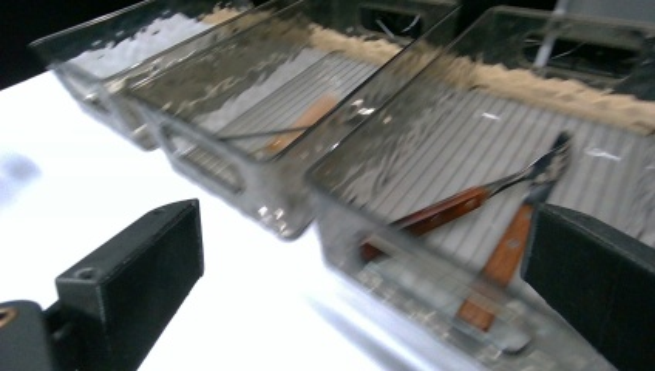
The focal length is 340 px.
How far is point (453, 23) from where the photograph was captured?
305mm

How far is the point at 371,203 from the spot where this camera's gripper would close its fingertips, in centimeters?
13.7

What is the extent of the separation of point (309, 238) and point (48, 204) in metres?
0.233

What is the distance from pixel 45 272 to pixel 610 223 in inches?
15.23

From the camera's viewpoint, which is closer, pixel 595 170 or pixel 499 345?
pixel 499 345

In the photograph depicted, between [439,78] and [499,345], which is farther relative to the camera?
[439,78]

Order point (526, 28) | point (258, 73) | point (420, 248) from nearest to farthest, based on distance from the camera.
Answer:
point (420, 248) < point (526, 28) < point (258, 73)

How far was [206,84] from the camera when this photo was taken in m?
0.299

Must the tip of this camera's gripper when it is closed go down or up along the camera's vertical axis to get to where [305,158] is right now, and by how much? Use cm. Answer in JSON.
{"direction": "up", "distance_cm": 2.3}

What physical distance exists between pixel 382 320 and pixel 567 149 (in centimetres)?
20.6

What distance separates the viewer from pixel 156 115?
0.752ft

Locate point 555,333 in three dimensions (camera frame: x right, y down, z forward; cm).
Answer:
(7.8, 5.1, 11.4)

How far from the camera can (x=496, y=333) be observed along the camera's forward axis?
0.136 metres

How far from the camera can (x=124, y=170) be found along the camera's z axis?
30.5 centimetres

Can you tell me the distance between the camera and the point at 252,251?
0.232 meters

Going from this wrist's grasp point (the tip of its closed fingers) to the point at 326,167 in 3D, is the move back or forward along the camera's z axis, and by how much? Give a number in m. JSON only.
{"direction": "forward", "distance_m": 0.066}

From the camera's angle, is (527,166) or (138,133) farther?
(138,133)

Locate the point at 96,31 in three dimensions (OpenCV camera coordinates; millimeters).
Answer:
(-259, -173, 374)

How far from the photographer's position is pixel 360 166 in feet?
0.696

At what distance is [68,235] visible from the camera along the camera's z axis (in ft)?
0.848

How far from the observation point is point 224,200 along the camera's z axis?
0.852 ft

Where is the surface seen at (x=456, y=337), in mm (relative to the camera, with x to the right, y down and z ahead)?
(63, 74, 162)

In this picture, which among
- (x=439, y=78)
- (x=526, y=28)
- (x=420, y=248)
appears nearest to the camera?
(x=420, y=248)

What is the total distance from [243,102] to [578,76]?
30.4 cm

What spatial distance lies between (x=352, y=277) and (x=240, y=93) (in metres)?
0.223

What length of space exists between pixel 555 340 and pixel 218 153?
18.2 cm

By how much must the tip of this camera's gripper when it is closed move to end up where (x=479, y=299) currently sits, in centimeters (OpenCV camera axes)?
(5.0, 3.8, 1.8)
